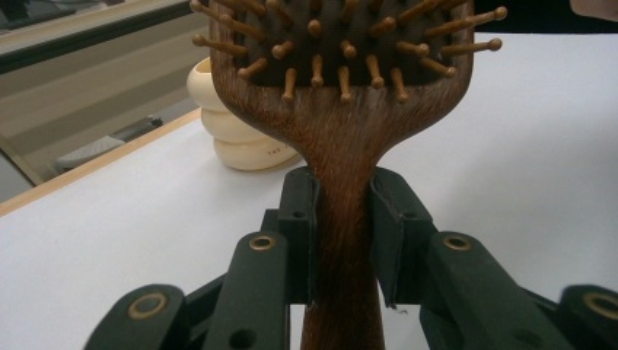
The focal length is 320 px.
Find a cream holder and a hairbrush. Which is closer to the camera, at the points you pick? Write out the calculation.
Cream holder: at (248, 150), depth ≈ 29.5 cm
Hairbrush: at (341, 73), depth ≈ 7.4 cm
Comparison: 7.4 < 29.5
Closer to the camera: hairbrush
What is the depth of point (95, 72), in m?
1.202
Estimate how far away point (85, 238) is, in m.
0.284
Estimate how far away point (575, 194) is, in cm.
21.3
